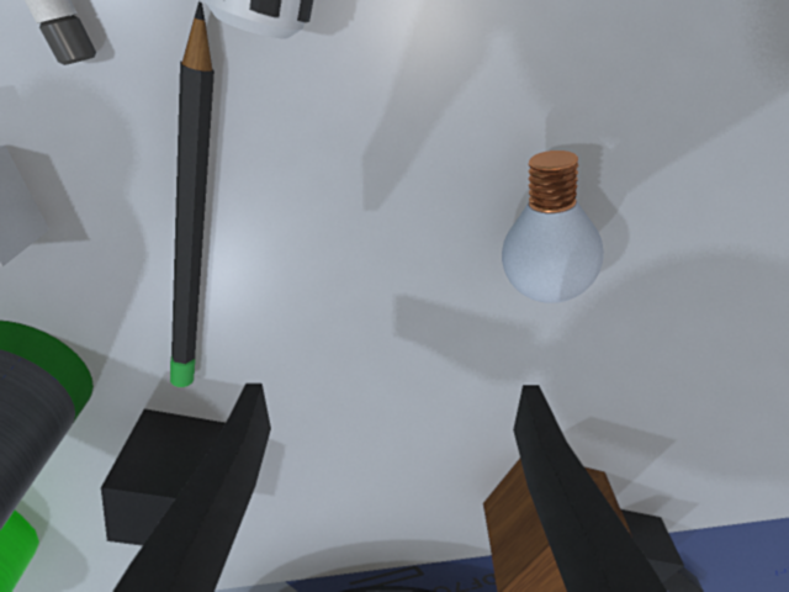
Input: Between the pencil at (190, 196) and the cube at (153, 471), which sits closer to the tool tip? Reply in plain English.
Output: Checking the pencil at (190, 196) against the cube at (153, 471), the one nearer my gripper is the pencil.
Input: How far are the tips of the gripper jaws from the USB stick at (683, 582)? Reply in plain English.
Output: The separation between the fingertips and the USB stick at (683, 582) measures 0.278 m.
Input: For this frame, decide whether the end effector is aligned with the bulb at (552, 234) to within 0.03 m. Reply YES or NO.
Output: NO
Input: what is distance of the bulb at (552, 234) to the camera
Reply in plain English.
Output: The depth of the bulb at (552, 234) is 0.142 m.
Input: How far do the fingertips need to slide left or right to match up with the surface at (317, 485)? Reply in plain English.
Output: Measured sideways from the fingers, the position of the surface at (317, 485) is 0.040 m left.
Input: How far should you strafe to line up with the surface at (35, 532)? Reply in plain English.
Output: Measured left/right from the fingertips, the surface at (35, 532) sits 0.203 m left.
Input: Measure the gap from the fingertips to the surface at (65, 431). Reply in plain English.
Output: From the fingertips, the distance to the surface at (65, 431) comes to 0.148 m.
